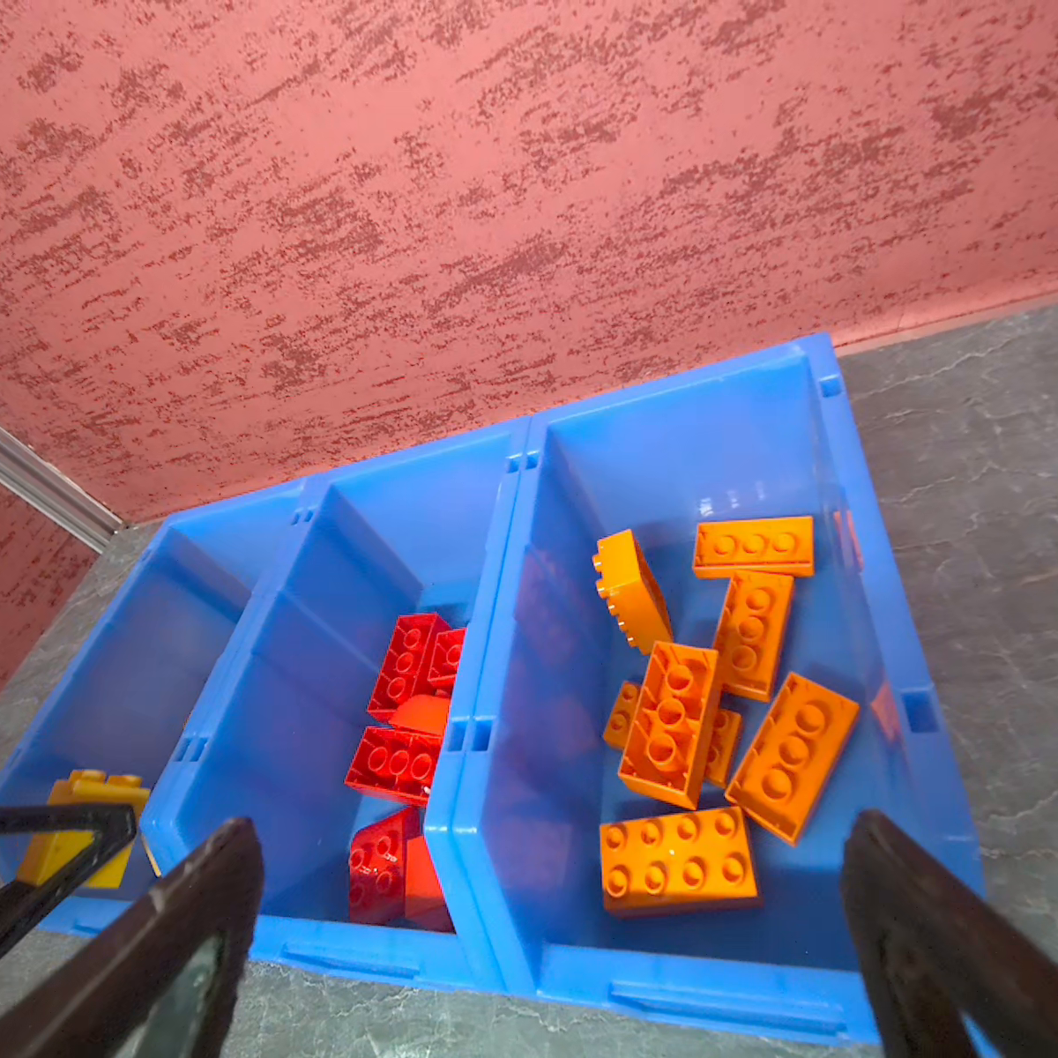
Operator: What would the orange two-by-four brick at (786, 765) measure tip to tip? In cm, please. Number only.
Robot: 6.4
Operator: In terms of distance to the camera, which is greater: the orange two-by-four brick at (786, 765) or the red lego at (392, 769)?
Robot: red lego
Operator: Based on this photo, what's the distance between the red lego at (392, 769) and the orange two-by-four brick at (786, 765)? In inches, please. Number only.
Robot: 8.3
